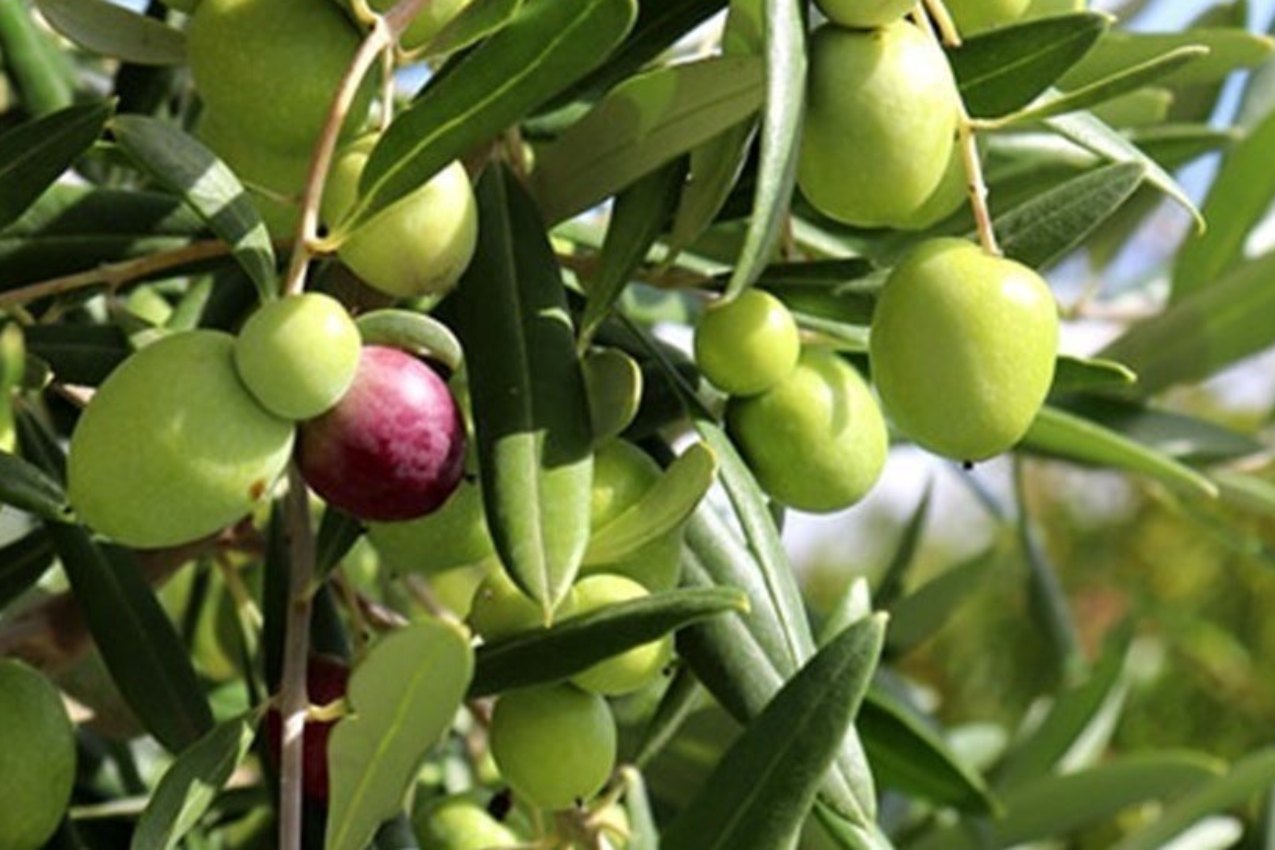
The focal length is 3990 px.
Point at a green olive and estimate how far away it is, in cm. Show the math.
Location: (964, 349)
Opposite edges: (957, 241), (972, 461)
Span in the image = √((972 - 957)² + (461 - 241)²) = 221 px
Actual span ≈ 2.3 cm
Depth = focal length × actual span / span in the image = 3990 × 2.3 / 221 = 41.5 cm
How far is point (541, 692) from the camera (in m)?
0.44
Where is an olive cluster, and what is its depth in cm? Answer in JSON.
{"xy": [888, 130], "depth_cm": 40.1}
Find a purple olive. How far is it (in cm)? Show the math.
Location: (386, 441)
Opposite edges: (346, 513), (428, 366)
Span in the image = √((428 - 346)² + (513 - 366)²) = 168 px
Actual span ≈ 1.7 cm
Depth = focal length × actual span / span in the image = 3990 × 1.7 / 168 = 40.4 cm
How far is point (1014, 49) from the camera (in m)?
0.42
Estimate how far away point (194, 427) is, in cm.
38.9
